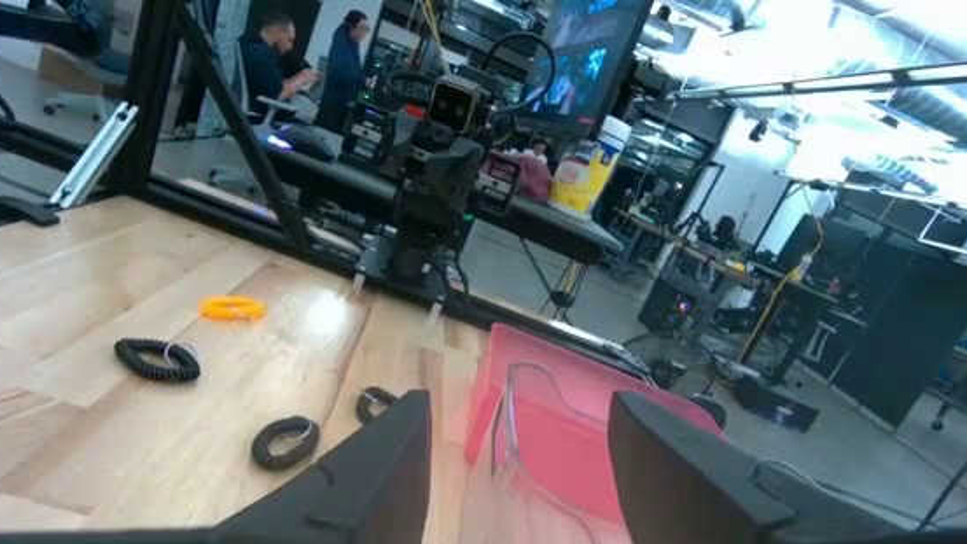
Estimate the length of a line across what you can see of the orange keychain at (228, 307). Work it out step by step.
Actual size ≈ 5.7 cm
Opposite edges: (201, 307), (264, 307)
Apparent size = 264 − 201 = 63 px
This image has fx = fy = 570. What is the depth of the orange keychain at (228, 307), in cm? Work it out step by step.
Distance from the camera = focal length × actual size / apparent size = 570 × 5.7 / 63 = 51.6 cm
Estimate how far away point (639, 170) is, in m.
5.066
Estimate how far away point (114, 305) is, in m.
0.462
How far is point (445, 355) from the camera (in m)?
0.639
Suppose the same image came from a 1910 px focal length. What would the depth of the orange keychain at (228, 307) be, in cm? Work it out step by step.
Distance from the camera = focal length × actual size / apparent size = 1910 × 5.7 / 63 = 172.8 cm
